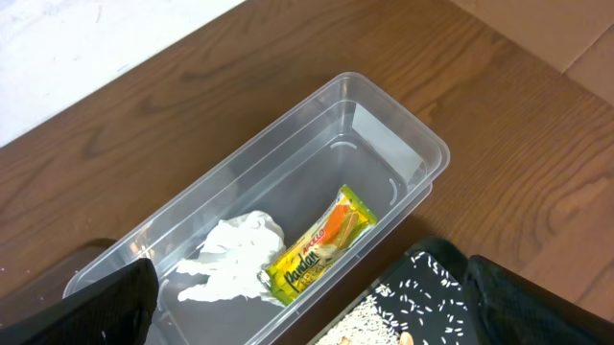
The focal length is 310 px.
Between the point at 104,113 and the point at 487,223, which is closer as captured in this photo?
the point at 487,223

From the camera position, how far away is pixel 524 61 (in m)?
0.422

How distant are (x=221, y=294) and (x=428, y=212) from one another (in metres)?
0.240

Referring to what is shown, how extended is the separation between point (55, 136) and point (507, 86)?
618 millimetres

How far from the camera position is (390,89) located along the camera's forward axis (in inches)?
16.50

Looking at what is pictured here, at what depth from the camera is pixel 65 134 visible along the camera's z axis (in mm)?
428

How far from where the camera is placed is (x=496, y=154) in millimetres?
372

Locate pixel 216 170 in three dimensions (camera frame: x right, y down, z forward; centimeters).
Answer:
(-7.8, -0.1, 27.5)

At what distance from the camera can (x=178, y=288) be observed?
327 mm

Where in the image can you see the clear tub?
(436,158)

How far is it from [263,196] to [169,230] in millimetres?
114

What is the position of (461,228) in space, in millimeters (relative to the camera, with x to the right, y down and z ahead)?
(174, 63, 341)

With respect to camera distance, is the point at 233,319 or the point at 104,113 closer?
the point at 233,319

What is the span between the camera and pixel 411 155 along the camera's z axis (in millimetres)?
313

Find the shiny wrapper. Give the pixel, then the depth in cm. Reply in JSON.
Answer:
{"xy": [317, 250], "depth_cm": 32.1}

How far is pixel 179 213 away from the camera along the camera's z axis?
0.919 ft

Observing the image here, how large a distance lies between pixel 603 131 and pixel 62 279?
65.7 centimetres

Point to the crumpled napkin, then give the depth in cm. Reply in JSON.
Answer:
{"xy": [235, 253], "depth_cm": 31.6}

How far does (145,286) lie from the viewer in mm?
90

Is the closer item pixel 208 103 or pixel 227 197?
pixel 227 197
